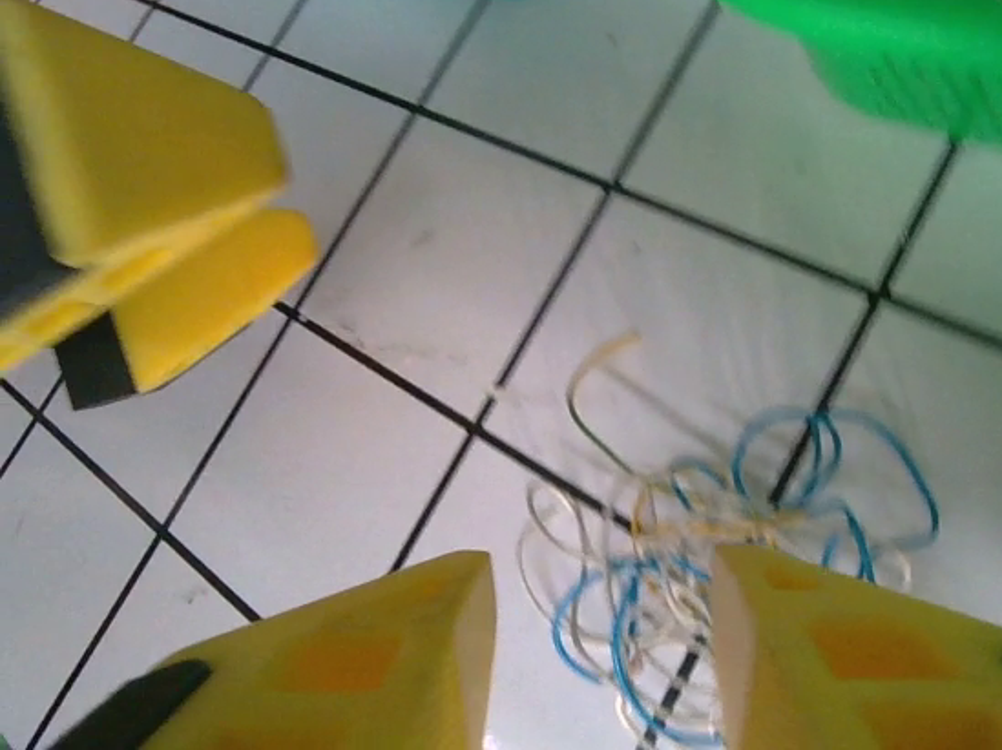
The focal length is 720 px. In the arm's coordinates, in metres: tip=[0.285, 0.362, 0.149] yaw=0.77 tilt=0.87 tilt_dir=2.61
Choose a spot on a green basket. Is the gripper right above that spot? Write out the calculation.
Green basket: at (949, 2)
Spot straight below the gripper: (737, 588)
Offset right in the picture ≈ 0.065 m
Offset up in the picture ≈ 0.106 m
Picture right, in the arm's axes = (cos(yaw), sin(yaw)) = (cos(0.77), sin(0.77)) = (0.718, 0.696)
Picture up, in the arm's axes = (-sin(yaw), cos(yaw)) = (-0.696, 0.718)
Move = offset right × picture right + offset up × picture up = 0.065 × (0.718, 0.696) + 0.106 × (-0.696, 0.718) = (-0.027, 0.121) m
New position = tip + move = (0.285, 0.362) + (-0.027, 0.121) = (0.258, 0.483) m
Distance to move = √((-0.027)² + 0.121²) = 0.124 m
Lined up (within 0.02 m)? 0.124 ≥ 0.02, so no
